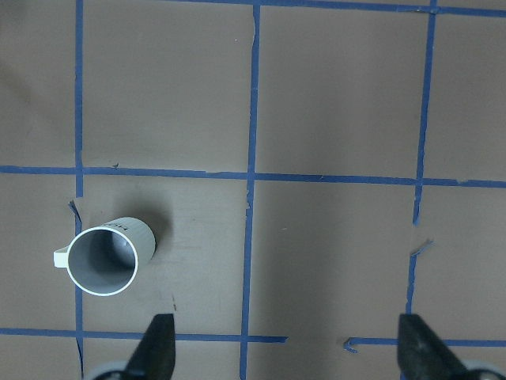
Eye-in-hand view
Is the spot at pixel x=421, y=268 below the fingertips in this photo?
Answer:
no
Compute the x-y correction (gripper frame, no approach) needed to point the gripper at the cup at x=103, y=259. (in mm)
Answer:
226 mm to the left and 75 mm down
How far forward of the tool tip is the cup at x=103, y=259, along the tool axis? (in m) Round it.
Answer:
roughly 0.35 m
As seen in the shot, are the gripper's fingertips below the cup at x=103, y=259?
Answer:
yes
